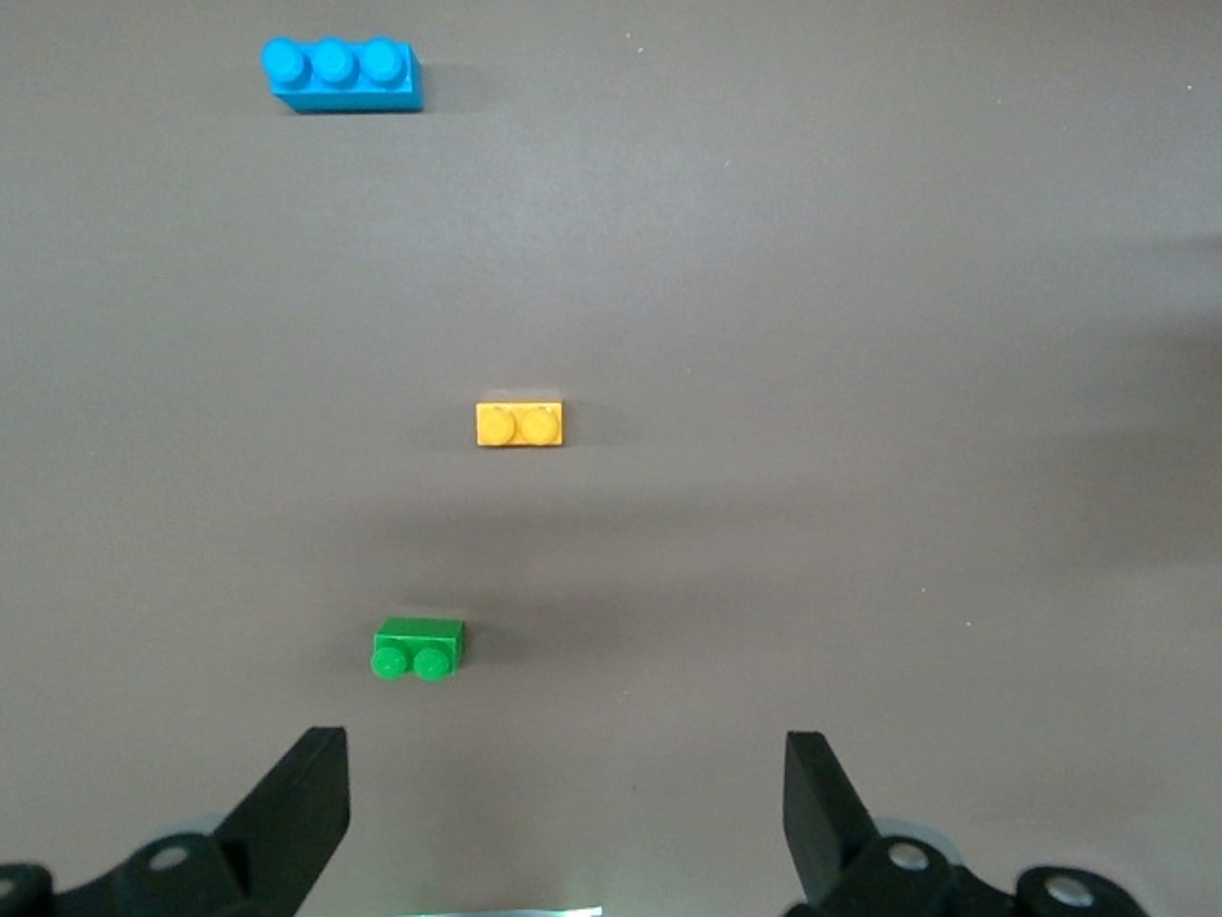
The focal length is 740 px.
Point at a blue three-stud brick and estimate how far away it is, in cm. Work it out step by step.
Pixel: (333, 75)
Opposite edges: (266, 74), (421, 74)
Size in the image = 421 - 266 = 155 px
Real size ≈ 10.0 cm
Distance = focal length * real size / size in the image = 740 * 10.0 / 155 = 47.7 cm
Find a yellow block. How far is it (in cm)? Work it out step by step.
Pixel: (503, 421)
Opposite edges: (476, 424), (562, 424)
Size in the image = 562 - 476 = 86 px
Real size ≈ 6.2 cm
Distance = focal length * real size / size in the image = 740 * 6.2 / 86 = 53.3 cm
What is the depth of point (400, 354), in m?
0.57
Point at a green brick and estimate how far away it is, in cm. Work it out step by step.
Pixel: (409, 644)
Opposite edges: (373, 648), (463, 648)
Size in the image = 463 - 373 = 90 px
Real size ≈ 6.8 cm
Distance = focal length * real size / size in the image = 740 * 6.8 / 90 = 55.9 cm
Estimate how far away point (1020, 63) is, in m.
0.55
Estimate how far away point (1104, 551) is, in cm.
63.1
